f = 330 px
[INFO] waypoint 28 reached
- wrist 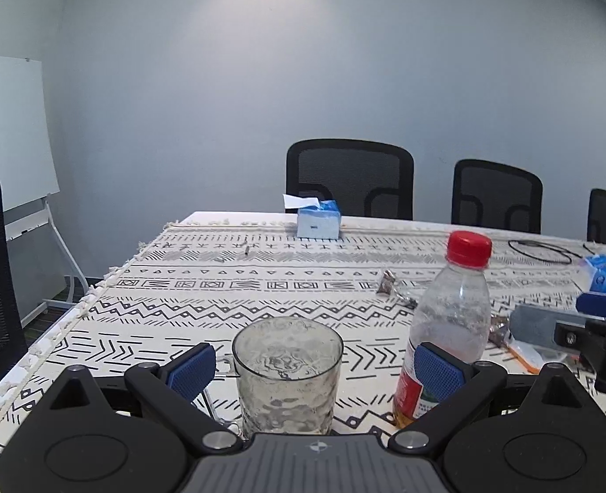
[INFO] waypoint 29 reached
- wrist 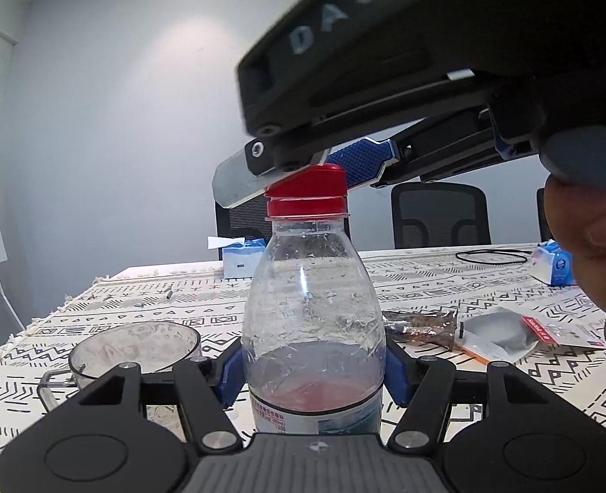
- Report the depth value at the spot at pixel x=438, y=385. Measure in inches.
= 3.3
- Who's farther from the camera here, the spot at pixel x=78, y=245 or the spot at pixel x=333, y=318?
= spot at pixel x=78, y=245
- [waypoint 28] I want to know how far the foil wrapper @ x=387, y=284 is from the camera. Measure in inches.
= 21.3
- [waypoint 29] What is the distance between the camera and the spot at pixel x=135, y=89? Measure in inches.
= 52.0
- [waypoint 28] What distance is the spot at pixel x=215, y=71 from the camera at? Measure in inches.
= 67.5
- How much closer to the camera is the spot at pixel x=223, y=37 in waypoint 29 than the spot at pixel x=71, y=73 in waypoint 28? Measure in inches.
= 8.6
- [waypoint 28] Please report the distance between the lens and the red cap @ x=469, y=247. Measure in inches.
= 8.0
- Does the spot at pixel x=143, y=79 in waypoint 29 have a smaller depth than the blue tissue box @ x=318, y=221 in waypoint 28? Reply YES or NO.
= NO
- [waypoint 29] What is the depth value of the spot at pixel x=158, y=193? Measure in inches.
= 54.4
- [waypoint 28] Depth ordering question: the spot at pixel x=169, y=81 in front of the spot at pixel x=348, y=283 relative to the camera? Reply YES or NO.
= NO
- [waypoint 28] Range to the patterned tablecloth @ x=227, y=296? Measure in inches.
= 19.8
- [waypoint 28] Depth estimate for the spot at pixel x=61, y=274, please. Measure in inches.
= 65.4
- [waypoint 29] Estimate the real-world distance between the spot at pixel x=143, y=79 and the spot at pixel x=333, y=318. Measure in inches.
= 66.6
